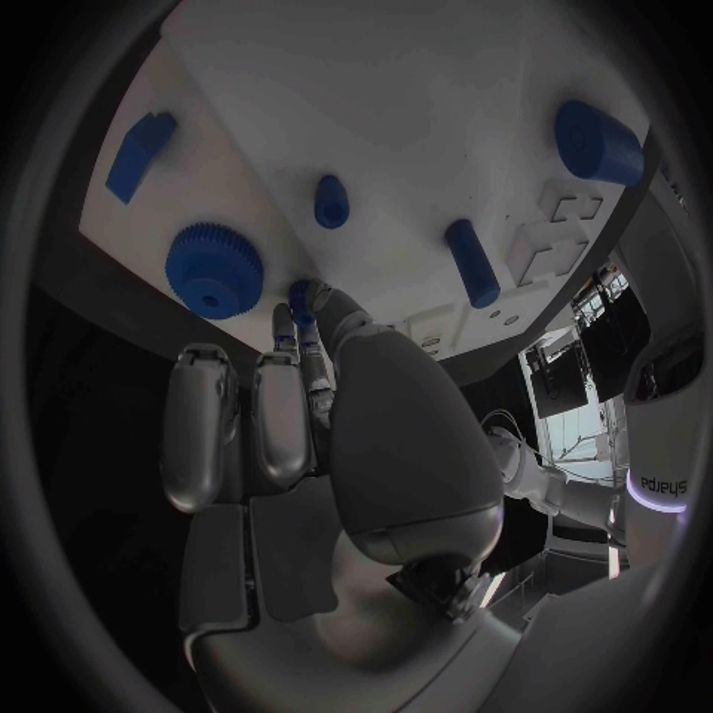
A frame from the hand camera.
Need depth of point (495, 238) from the camera. Give it in mm. Roughly is fine. About 112 mm
Point (471, 284) — depth in mm? Roughly is fine. About 81 mm
Farther one, point (465, 214) or point (248, 345)? Point (248, 345)
Distance of point (290, 238) from the lens in mm? Roughly is fine. About 100 mm
